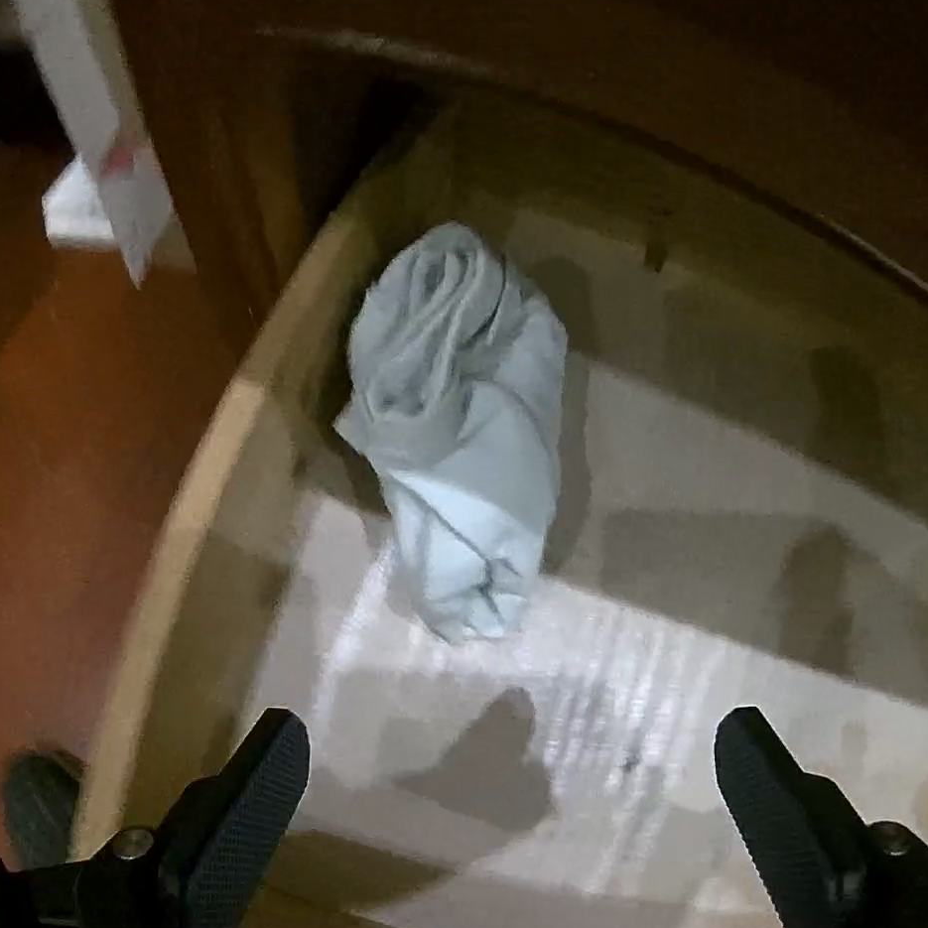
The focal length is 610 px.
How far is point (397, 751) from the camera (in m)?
0.188
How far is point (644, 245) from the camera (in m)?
0.231
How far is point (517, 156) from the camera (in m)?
0.201
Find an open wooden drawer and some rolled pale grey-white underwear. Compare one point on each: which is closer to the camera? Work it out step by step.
Open wooden drawer: pixel (171, 572), depth ≈ 12.2 cm
Rolled pale grey-white underwear: pixel (464, 432), depth ≈ 15.9 cm
Compare the depths: 12.2 < 15.9
Closer: open wooden drawer
